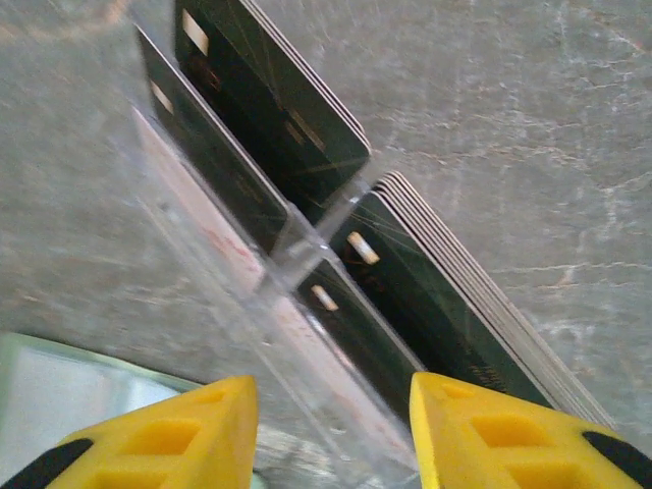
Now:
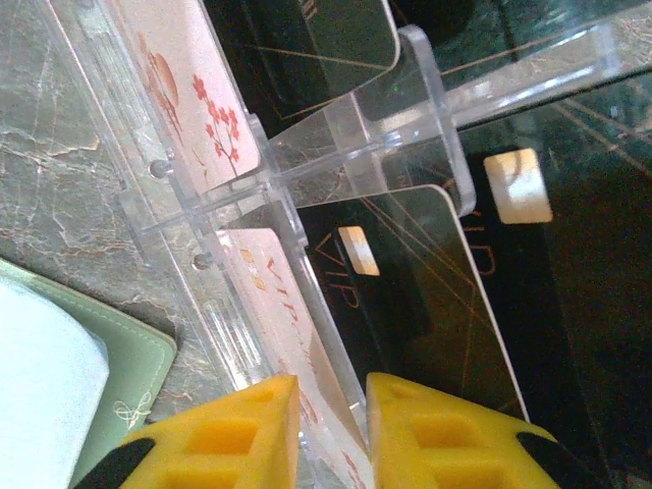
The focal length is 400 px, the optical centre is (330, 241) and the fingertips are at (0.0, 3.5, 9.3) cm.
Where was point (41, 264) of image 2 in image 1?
[161, 365]
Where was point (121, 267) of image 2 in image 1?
[208, 358]
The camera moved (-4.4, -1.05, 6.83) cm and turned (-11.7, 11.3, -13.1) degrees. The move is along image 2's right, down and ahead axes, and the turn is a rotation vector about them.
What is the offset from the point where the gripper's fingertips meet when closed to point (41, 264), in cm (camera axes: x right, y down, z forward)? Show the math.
In image 1: (161, 365)
Lens distortion: small
Corrected for the turn = (161, 365) rotated by (11.7, -11.3, 13.1) degrees = (49, 236)
Parallax in y = 236 - 264 = -28 px
Pixels from centre = 236 - 241 = -5 px
Depth = (focal length * move down - pixels from centre * move ahead) / parallax = (400 * (-1.05) - (-5) * 6.83) / (-28) = (-420 - (-34.15)) / (-28) = -385.85 / (-28) = 13.8 cm
Right of the camera = (x - centre x) * depth / focal length = (41 - 330) * 13.8 / 400 = -10.0 cm
Down from the camera = (y - centre y) * depth / focal length = (264 - 241) * 13.8 / 400 = 0.8 cm
From the fingertips = (right, down, depth) - fingertips = (-10.0, 0.8, 13.8) - (0.0, 3.5, 9.3) = (-10.0, -2.7, 4.5) cm
Is that point where the fingertips would close? no
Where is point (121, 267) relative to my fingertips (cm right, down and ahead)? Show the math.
In image 1: (208, 358)
Lens distortion: small
Corrected for the turn = (208, 358) rotated by (11.7, -11.3, 13.1) degrees = (105, 239)
Parallax in y = 239 - 267 = -28 px
Pixels from centre = 239 - 241 = -2 px
Depth = (focal length * move down - pixels from centre * move ahead) / parallax = (400 * (-1.05) - (-2) * 6.83) / (-28) = (-420 - (-13.66)) / (-28) = -406.34 / (-28) = 14.5 cm
Right of the camera = (x - centre x) * depth / focal length = (121 - 330) * 14.5 / 400 = -7.6 cm
Down from the camera = (y - centre y) * depth / focal length = (267 - 241) * 14.5 / 400 = 0.9 cm
From the fingertips = (right, down, depth) - fingertips = (-7.6, 0.9, 14.5) - (0.0, 3.5, 9.3) = (-7.6, -2.6, 5.2) cm
Is that point where the fingertips would close? no
